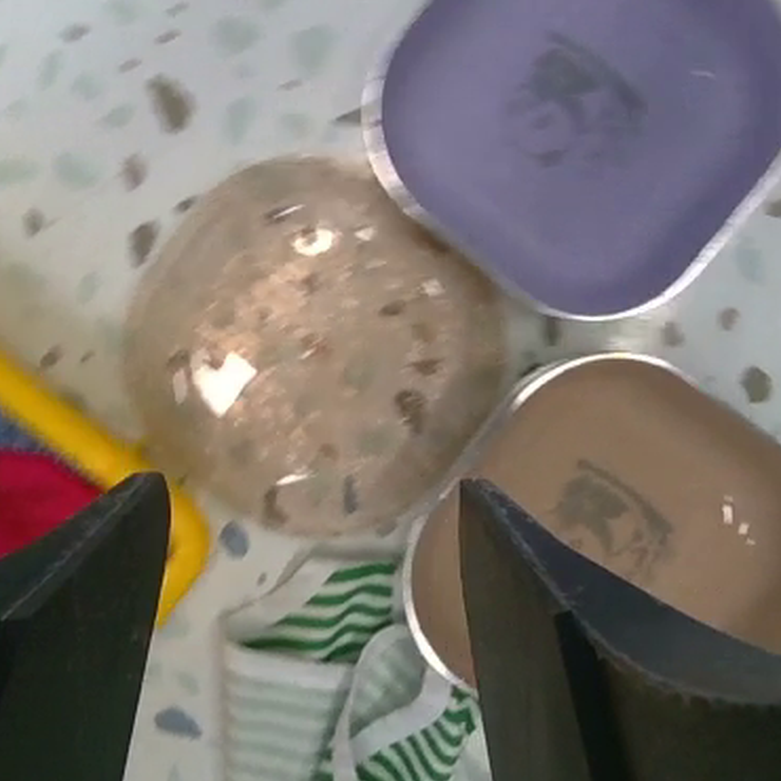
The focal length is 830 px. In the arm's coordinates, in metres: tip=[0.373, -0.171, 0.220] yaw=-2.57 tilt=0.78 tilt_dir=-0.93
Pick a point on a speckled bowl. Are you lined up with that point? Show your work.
Speckled bowl: at (313, 359)
Going straight down, the gripper lands at: (363, 385)
Gap right in the image ≈ -0.021 m
Gap up in the image ≈ 0.011 m
Image right, in the arm's axes = (cos(yaw), sin(yaw)) = (cos(-2.57), sin(-2.57)) = (-0.841, -0.541)
Image up, in the arm's axes = (-sin(yaw), cos(yaw)) = (0.541, -0.841)
Move = gap right × image right + gap up × image up = -0.021 × (-0.841, -0.541) + 0.011 × (0.541, -0.841) = (0.024, 0.002) m
Target = tip + move = (0.373, -0.171) + (0.024, 0.002) = (0.397, -0.169) m
Distance to move = √(0.024² + 0.002²) = 0.024 m
Lined up (within 0.02 m)? 0.024 ≥ 0.02, so no
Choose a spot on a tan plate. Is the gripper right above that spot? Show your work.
Tan plate: at (636, 467)
Going straight down, the gripper lands at: (363, 385)
Gap right in the image ≈ 0.113 m
Gap up in the image ≈ -0.031 m
Image right, in the arm's axes = (cos(yaw), sin(yaw)) = (cos(-2.57), sin(-2.57)) = (-0.841, -0.541)
Image up, in the arm's axes = (-sin(yaw), cos(yaw)) = (0.541, -0.841)
Move = gap right × image right + gap up × image up = 0.113 × (-0.841, -0.541) + (-0.031) × (0.541, -0.841) = (-0.112, -0.035) m
Target = tip + move = (0.373, -0.171) + (-0.112, -0.035) = (0.261, -0.206) m
Distance to move = √((-0.112)² + (-0.035)²) = 0.117 m
Lined up (within 0.02 m)? 0.117 ≥ 0.02, so no
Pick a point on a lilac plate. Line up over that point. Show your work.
Lilac plate: at (585, 106)
Going straight down, the gripper lands at: (363, 385)
Gap right in the image ≈ 0.092 m
Gap up in the image ≈ 0.117 m
Image right, in the arm's axes = (cos(yaw), sin(yaw)) = (cos(-2.57), sin(-2.57)) = (-0.841, -0.541)
Image up, in the arm's axes = (-sin(yaw), cos(yaw)) = (0.541, -0.841)
Move = gap right × image right + gap up × image up = 0.092 × (-0.841, -0.541) + 0.117 × (0.541, -0.841) = (-0.014, -0.148) m
Target = tip + move = (0.373, -0.171) + (-0.014, -0.148) = (0.359, -0.319) m
Distance to move = √((-0.014)² + (-0.148)²) = 0.149 m
Lined up already (within 0.02 m)? 0.149 ≥ 0.02, so no
